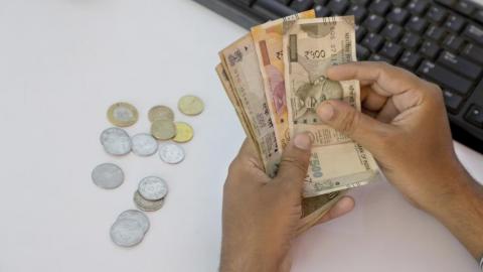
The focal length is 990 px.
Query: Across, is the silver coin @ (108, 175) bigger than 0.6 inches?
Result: Yes.
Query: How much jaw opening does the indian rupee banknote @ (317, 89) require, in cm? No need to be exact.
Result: A grasp on the indian rupee banknote @ (317, 89) requires a jaw opening of about 6 centimetres.
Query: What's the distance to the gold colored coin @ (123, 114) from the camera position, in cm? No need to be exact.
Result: From where the picture was taken, the gold colored coin @ (123, 114) is about 86 centimetres away.
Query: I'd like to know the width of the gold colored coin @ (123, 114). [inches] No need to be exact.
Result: Side to side, the width of the gold colored coin @ (123, 114) is about 1 inch.
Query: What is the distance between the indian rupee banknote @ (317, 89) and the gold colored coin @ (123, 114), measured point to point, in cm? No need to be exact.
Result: The vector from the indian rupee banknote @ (317, 89) to the gold colored coin @ (123, 114) has a length of 17 centimetres.
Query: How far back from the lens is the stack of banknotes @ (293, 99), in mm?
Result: The stack of banknotes @ (293, 99) appears at a camera distance of 832 millimetres.
